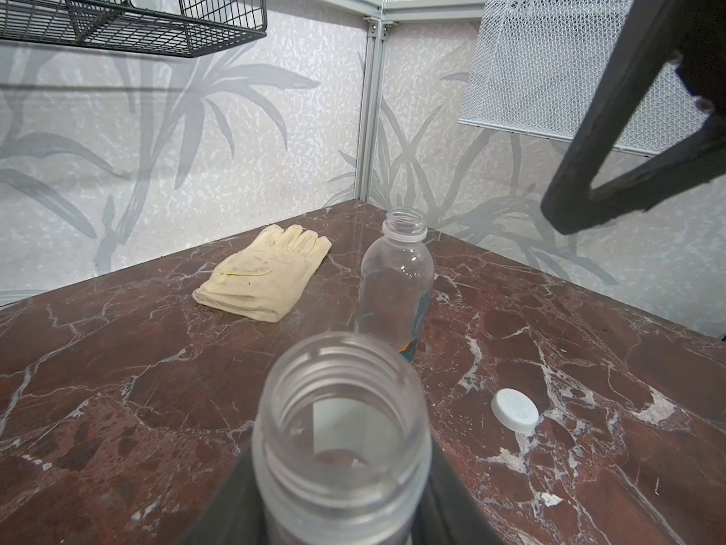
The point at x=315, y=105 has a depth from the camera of 0.657 m.
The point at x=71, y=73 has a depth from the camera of 0.352 m.
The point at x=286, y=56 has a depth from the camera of 0.565 m.
